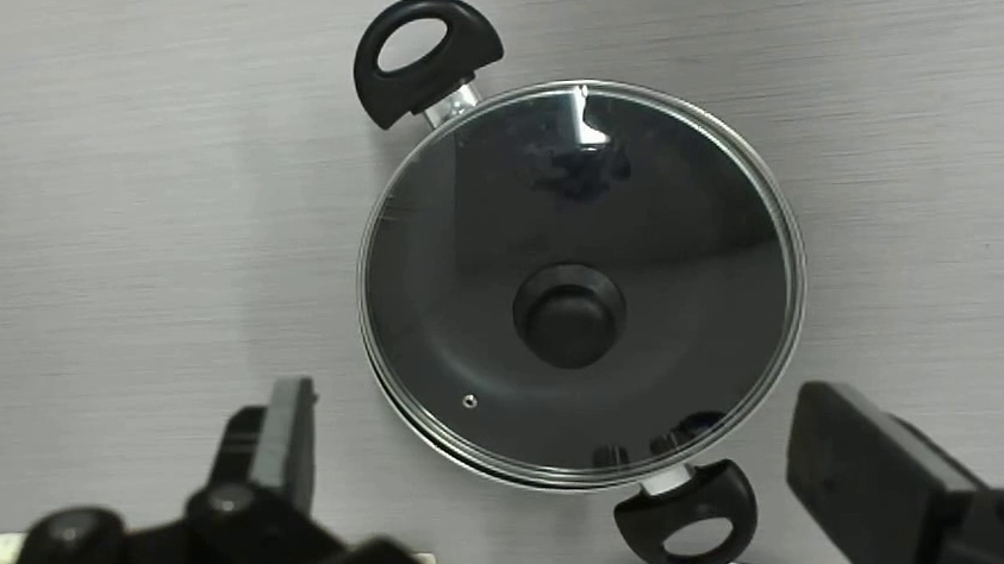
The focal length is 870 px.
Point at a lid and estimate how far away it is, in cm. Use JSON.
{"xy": [581, 276], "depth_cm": 46.4}
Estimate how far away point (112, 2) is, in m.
0.608
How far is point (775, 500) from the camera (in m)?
0.644
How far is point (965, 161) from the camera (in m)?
0.548
